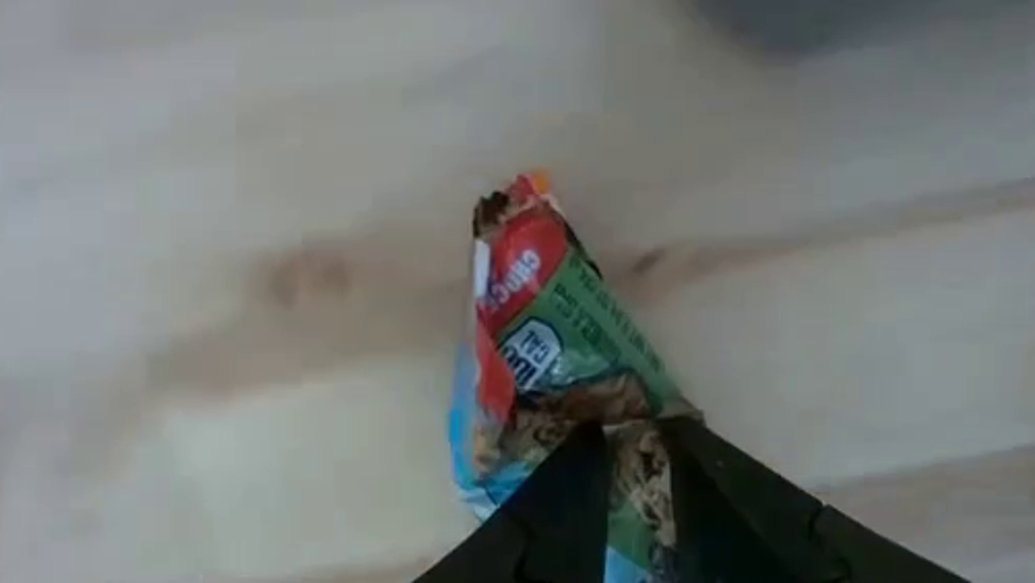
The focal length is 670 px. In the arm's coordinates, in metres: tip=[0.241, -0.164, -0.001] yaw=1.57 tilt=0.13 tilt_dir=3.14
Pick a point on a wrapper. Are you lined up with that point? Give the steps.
Wrapper: pixel (629, 464)
Spot straight below the gripper: (633, 442)
Offset right in the image ≈ -0.002 m
Offset up in the image ≈ 0.001 m
Image right, in the arm's axes = (cos(yaw), sin(yaw)) = (cos(1.57), sin(1.57)) = (0.001, 1.000)
Image up, in the arm's axes = (-sin(yaw), cos(yaw)) = (-1.000, 0.001)
Move = offset right × image right + offset up × image up = -0.002 × (0.001, 1.000) + 0.001 × (-1.000, 0.001) = (-0.001, -0.002) m
Goal = tip + move = (0.241, -0.164) + (-0.001, -0.002) = (0.240, -0.166) m
Length of the move = √((-0.001)² + (-0.002)²) = 0.002 m
Lined up (within 0.02 m)? 0.002 < 0.02, so yes
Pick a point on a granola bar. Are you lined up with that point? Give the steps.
Granola bar: pixel (546, 350)
Spot straight below the gripper: (633, 442)
Offset right in the image ≈ -0.014 m
Offset up in the image ≈ 0.017 m
Image right, in the arm's axes = (cos(yaw), sin(yaw)) = (cos(1.57), sin(1.57)) = (0.001, 1.000)
Image up, in the arm's axes = (-sin(yaw), cos(yaw)) = (-1.000, 0.001)
Move = offset right × image right + offset up × image up = -0.014 × (0.001, 1.000) + 0.017 × (-1.000, 0.001) = (-0.017, -0.014) m
Goal = tip + move = (0.241, -0.164) + (-0.017, -0.014) = (0.224, -0.178) m
Length of the move = √((-0.017)² + (-0.014)²) = 0.022 m
Lined up (within 0.02 m)? 0.022 ≥ 0.02, so no
